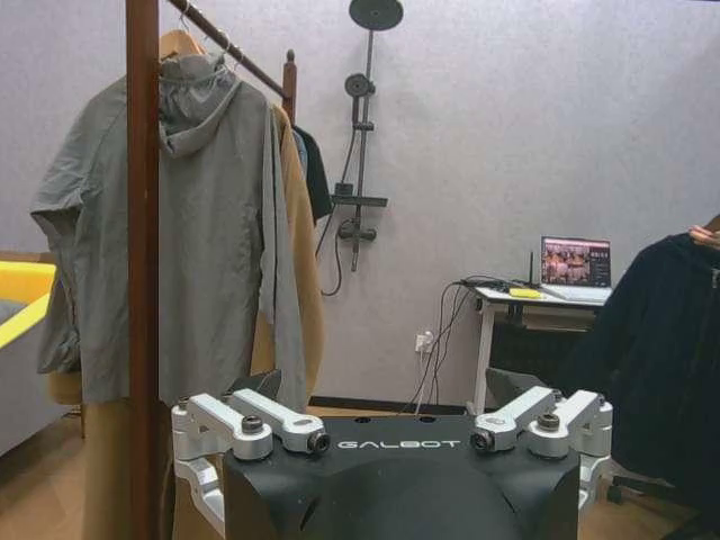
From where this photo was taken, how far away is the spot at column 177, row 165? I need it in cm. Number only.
81
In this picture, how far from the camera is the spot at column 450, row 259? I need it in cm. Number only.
228
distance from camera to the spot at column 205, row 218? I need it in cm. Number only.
80
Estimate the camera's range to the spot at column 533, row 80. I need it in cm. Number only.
217
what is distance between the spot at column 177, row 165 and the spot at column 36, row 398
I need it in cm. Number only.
125
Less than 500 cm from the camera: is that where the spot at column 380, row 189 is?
Yep
